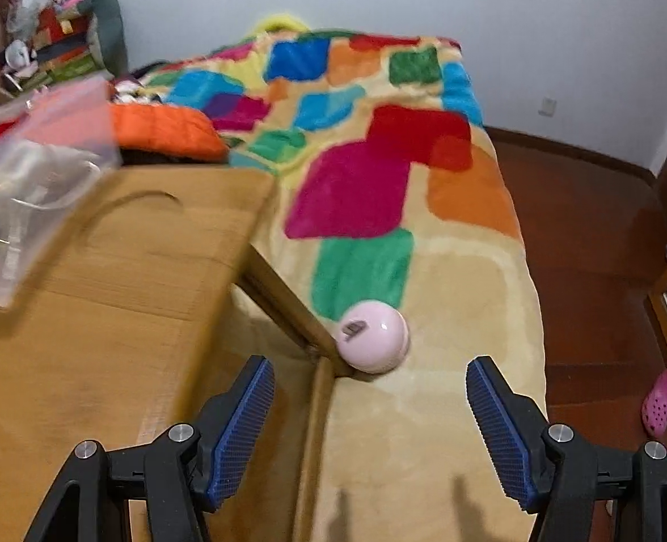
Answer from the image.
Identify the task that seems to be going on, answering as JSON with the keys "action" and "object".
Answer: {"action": "reach for", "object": "round pink object"}
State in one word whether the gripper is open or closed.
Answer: Open
Which of these is closer to the viewer: the bed at x=431, y=438 or point x=231, y=431? Reply in plain English.
Answer: In the depth comparison of the bed at x=431, y=438 and point x=231, y=431, the closer one is point x=231, y=431.
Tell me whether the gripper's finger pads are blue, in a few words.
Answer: Yes, they are blue.
